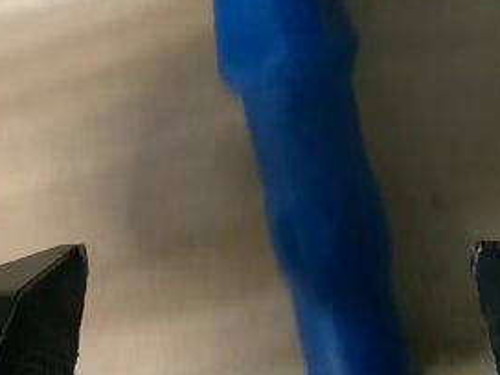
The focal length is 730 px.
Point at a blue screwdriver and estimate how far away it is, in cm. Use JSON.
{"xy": [311, 254], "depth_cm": 11.2}
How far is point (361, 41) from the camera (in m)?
0.126
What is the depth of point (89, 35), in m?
0.137
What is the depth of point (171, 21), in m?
0.134
